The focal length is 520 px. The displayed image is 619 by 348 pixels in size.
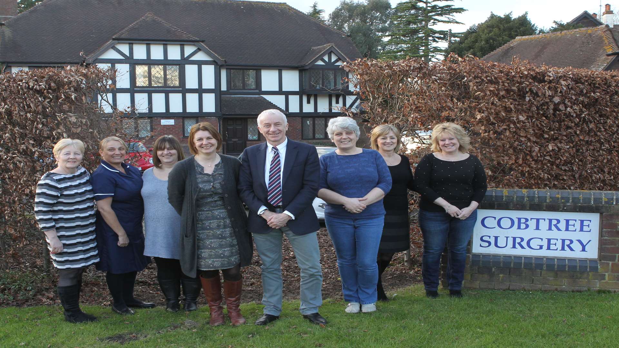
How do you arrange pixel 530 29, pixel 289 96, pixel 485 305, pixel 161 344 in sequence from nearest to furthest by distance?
pixel 161 344 < pixel 485 305 < pixel 289 96 < pixel 530 29

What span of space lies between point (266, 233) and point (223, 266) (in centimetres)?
43

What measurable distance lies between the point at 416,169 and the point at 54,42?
2612cm

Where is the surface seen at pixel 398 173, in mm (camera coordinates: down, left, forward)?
(-4, -815, 4777)

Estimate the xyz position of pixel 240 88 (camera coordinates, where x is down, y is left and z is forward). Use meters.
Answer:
(-4.67, 3.73, 28.42)

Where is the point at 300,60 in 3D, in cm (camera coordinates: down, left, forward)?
(-632, 48, 2912)

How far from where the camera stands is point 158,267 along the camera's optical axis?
478cm

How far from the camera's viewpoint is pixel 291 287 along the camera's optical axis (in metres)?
5.93

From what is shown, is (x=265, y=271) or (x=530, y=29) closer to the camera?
(x=265, y=271)

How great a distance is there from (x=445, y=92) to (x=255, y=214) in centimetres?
272

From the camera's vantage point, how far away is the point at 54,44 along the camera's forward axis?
85.0 ft

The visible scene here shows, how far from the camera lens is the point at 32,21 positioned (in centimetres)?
2708

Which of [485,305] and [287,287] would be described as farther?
[287,287]

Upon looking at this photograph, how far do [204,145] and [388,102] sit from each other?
9.80ft

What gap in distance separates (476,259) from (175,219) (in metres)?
3.03

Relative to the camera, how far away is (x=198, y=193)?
4109 mm

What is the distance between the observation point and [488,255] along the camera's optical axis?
5.36 metres

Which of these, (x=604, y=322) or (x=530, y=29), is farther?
(x=530, y=29)

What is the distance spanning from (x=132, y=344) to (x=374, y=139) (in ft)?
8.83

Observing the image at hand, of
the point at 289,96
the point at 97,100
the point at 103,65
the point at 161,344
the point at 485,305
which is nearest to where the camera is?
the point at 161,344

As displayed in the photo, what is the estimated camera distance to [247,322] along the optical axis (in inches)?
175

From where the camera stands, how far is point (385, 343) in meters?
3.93

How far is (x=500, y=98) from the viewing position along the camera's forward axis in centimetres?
556
